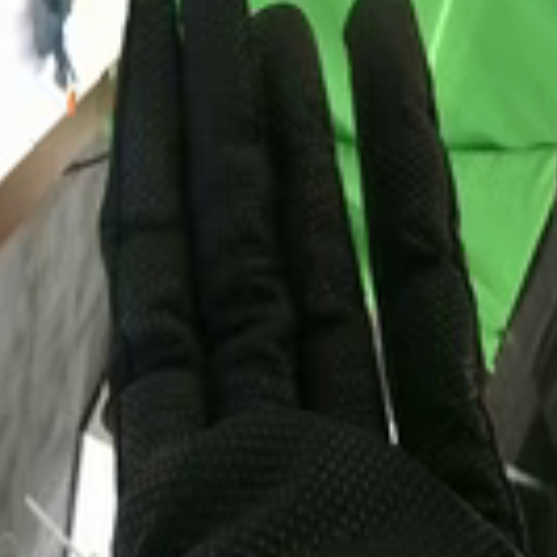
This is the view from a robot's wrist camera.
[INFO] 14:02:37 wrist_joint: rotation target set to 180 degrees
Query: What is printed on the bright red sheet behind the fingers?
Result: The sheet behind the fingers is bright green, not red, and no print can be made out on it.
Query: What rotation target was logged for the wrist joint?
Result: 180 degrees
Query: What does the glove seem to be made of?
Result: Textured fabric
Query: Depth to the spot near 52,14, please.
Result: About 0.29m.
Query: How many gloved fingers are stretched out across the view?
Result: Four
